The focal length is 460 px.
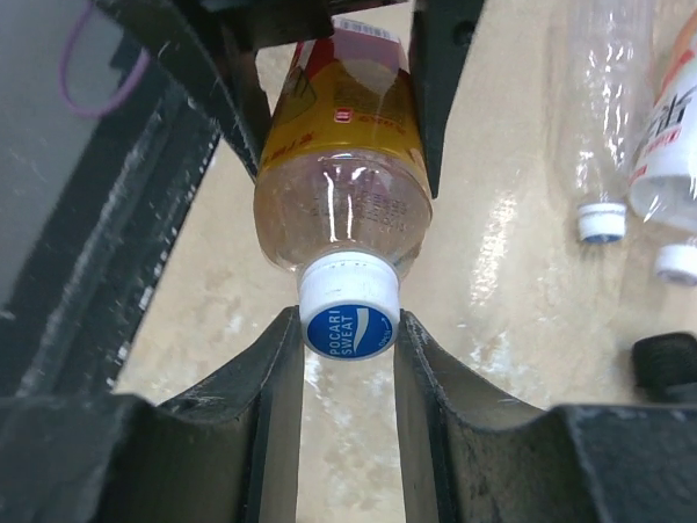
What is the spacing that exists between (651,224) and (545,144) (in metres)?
0.101

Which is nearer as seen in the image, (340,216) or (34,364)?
(340,216)

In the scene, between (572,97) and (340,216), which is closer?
(340,216)

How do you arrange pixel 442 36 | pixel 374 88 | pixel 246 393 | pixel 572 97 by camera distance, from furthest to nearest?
pixel 572 97 > pixel 374 88 > pixel 442 36 > pixel 246 393

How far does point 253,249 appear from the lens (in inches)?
14.39

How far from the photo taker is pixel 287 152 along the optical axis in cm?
15.4

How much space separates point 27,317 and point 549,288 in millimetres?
405

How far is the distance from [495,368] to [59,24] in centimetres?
50.3

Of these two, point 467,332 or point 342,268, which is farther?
point 467,332

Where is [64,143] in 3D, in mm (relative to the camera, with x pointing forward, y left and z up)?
(402, 250, 104)

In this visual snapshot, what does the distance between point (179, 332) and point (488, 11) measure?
38.7 cm

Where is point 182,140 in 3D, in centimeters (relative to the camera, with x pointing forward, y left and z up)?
(39.5, 14.3, 10.4)

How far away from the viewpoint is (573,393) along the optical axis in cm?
31.4

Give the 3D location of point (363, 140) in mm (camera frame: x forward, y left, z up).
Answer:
(149, -5, 39)

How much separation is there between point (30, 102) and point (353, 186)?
419 millimetres

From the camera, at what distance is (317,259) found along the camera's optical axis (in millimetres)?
138

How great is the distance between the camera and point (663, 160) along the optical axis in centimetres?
29.0

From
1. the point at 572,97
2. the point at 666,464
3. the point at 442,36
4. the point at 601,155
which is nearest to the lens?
the point at 666,464

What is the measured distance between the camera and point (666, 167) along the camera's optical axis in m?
0.288

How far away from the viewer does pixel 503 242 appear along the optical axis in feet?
1.145

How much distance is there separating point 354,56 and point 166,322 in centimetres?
25.5

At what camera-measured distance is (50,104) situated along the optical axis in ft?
1.361

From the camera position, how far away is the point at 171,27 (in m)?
0.138
